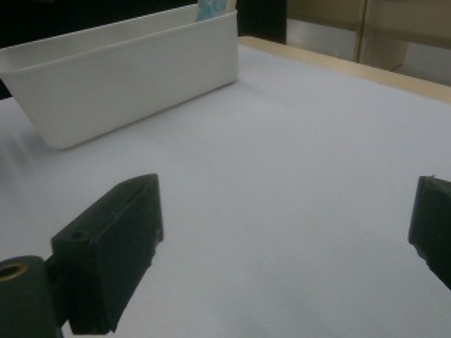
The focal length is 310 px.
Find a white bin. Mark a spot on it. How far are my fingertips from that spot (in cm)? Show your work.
Where the fingertips would meet: pixel (281, 186), depth: about 11.2 cm
White bin: pixel (120, 78), depth: about 33.4 cm
Forward = object depth - fingertip depth = 33.4 - 11.2 = 22.2 cm
Right of the fingertips: about -15.9 cm
Down from the fingertips: about -10.6 cm
Straight-line distance = sqrt(forward^2 + right^2 + down^2) = sqrt(22.2^2 + (-15.9)^2 + (-10.6)^2) = 29.3 cm
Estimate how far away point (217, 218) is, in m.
0.248
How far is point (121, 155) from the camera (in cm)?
32.4
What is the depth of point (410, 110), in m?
0.358
